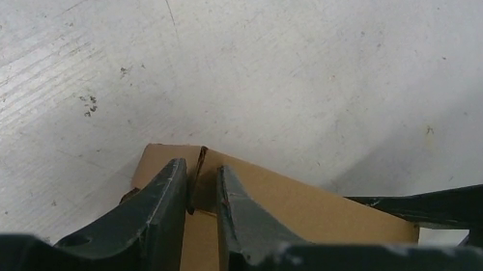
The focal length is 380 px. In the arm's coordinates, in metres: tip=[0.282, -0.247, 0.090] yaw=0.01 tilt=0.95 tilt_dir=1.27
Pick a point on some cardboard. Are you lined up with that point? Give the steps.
Cardboard: pixel (324, 217)
Where the gripper would land if it went straight down: (200, 171)
Offset right in the picture ≈ 0.058 m
Offset up in the picture ≈ -0.023 m
Picture right, in the arm's axes = (cos(yaw), sin(yaw)) = (cos(0.01), sin(0.01)) = (1.000, 0.010)
Picture up, in the arm's axes = (-sin(yaw), cos(yaw)) = (-0.010, 1.000)
Move = offset right × picture right + offset up × picture up = 0.058 × (1.000, 0.010) + (-0.023) × (-0.010, 1.000) = (0.058, -0.022) m
Goal = tip + move = (0.282, -0.247) + (0.058, -0.022) = (0.340, -0.269) m
Length of the move = √(0.058² + (-0.022)²) = 0.062 m
Lined up (within 0.02 m)? 0.062 ≥ 0.02, so no
